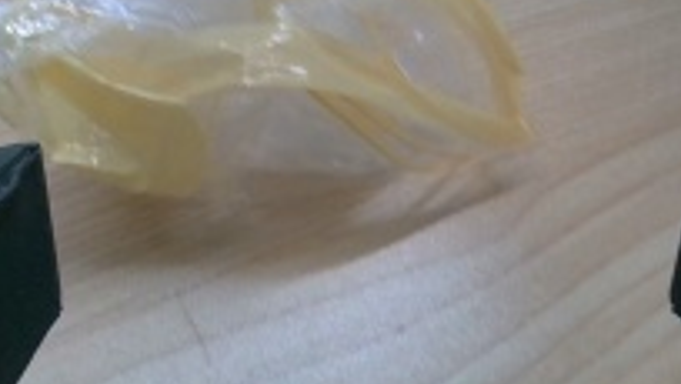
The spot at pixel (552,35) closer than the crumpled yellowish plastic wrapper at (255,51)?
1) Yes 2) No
2)
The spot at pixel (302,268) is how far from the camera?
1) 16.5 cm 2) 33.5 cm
1)
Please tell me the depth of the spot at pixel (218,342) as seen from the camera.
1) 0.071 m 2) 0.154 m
2)
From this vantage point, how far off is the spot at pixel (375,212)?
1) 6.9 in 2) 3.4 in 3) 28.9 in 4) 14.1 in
1)
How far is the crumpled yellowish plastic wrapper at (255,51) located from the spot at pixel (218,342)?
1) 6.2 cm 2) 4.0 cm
1)
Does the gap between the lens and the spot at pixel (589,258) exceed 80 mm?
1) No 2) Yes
2)
